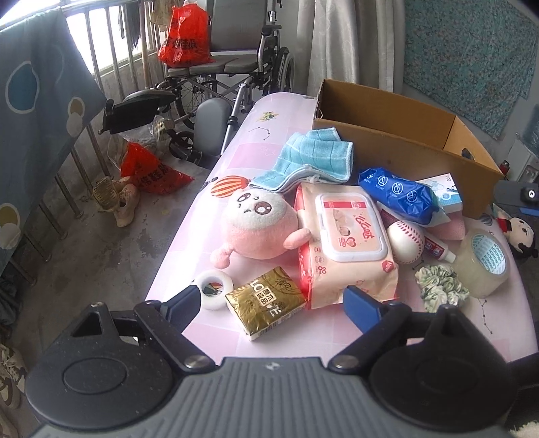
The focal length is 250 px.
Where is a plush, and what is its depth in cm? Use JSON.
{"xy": [259, 225], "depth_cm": 27.9}
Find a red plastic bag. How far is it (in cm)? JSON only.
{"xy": [154, 177], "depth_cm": 104.8}
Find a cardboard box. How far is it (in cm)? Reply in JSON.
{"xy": [423, 145], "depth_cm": 32.4}
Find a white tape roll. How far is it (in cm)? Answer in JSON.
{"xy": [216, 302], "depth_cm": 27.7}
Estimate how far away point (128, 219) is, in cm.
99.1
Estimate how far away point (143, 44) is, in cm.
109.4
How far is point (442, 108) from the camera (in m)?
1.349
